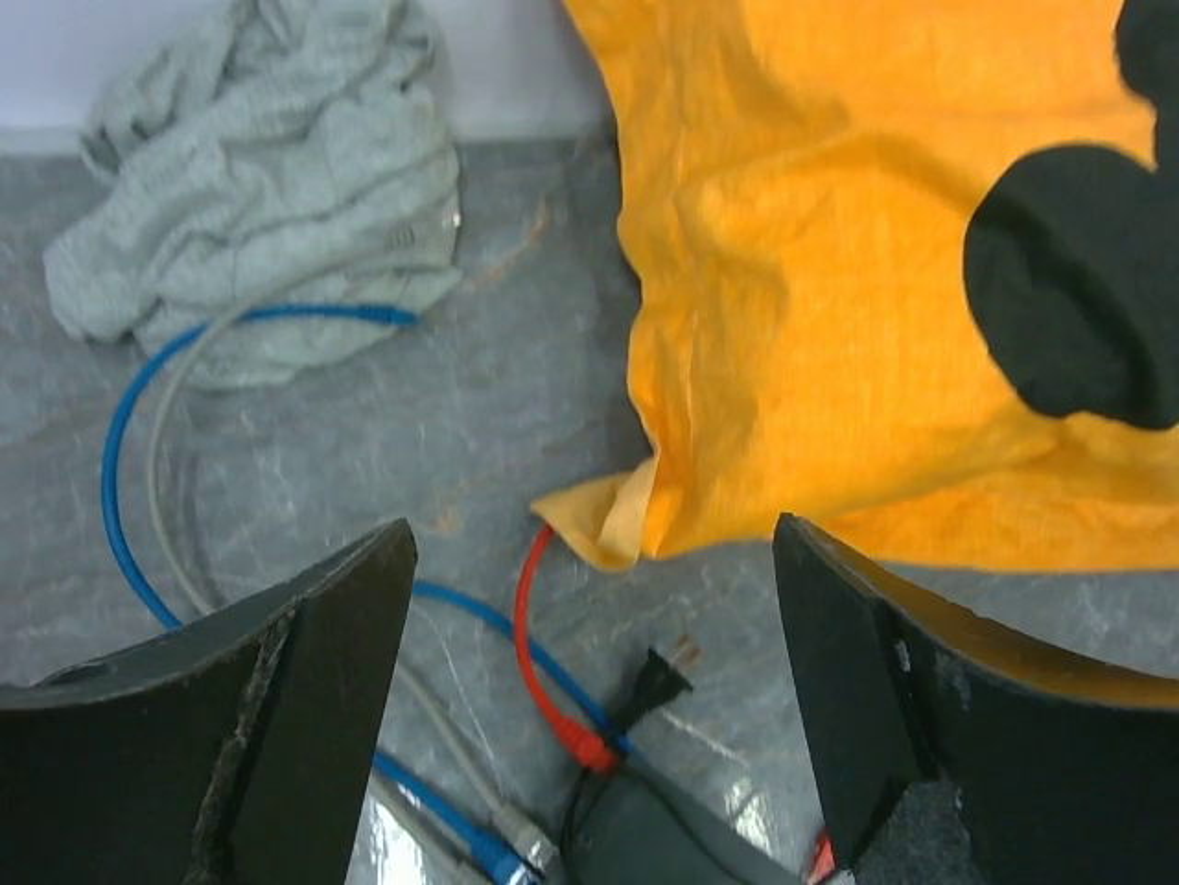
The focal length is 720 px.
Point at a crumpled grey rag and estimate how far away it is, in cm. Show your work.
Location: (258, 185)
Edge pixels: (112, 188), (449, 137)
Size in the image = √((449 − 112)² + (188 − 137)²) = 341 px
Actual size ≈ 18.2 cm
Distance from the camera = focal length × actual size / size in the image = 720 × 18.2 / 341 = 38.4 cm
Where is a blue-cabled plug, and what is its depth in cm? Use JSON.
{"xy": [483, 847], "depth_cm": 32.3}
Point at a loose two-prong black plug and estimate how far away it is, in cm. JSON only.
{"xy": [656, 684], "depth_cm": 35.9}
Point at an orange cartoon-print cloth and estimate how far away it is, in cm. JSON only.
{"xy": [829, 295], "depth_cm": 31.8}
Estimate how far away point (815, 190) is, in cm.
32.6
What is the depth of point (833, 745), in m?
0.11
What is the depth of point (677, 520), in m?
0.35
